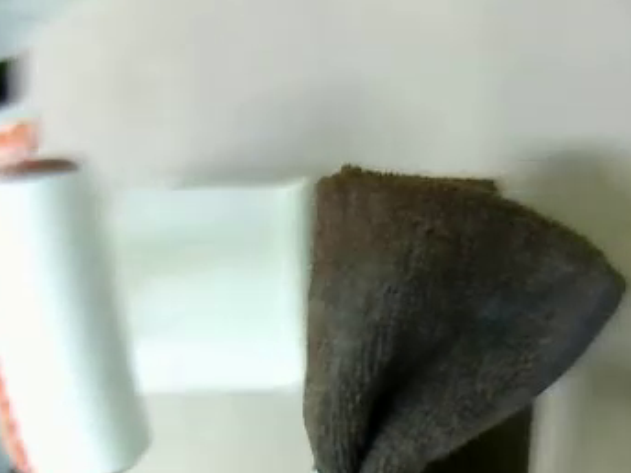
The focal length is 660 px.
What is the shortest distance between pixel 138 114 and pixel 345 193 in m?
0.35

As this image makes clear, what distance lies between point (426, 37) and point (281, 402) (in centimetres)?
21.3

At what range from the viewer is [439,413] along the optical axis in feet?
0.43

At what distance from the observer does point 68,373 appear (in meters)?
0.20

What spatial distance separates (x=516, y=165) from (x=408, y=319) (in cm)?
12.6

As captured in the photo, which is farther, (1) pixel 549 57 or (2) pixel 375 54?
(2) pixel 375 54

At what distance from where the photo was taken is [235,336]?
0.32m

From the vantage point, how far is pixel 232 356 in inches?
12.52

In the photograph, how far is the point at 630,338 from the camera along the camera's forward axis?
0.21 meters

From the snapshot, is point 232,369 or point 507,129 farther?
point 232,369

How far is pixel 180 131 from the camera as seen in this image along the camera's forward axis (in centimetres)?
41.8

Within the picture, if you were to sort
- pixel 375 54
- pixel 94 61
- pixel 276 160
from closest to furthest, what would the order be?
pixel 375 54
pixel 276 160
pixel 94 61

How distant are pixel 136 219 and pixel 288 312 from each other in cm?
9.0

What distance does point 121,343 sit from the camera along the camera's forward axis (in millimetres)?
218

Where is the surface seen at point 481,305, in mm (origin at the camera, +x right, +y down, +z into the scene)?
(34, 14, 133)

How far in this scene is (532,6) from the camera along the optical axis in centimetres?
22.4

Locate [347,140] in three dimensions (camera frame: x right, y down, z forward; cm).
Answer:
(1.4, -4.4, 30.5)

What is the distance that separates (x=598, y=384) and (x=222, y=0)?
0.28m

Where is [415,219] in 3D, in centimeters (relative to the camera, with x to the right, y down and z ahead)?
(2.0, -0.4, 13.6)

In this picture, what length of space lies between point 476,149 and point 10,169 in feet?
0.55

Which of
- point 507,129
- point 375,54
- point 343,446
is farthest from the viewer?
point 375,54

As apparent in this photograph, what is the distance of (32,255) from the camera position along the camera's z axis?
191 millimetres

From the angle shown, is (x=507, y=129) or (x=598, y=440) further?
(x=507, y=129)
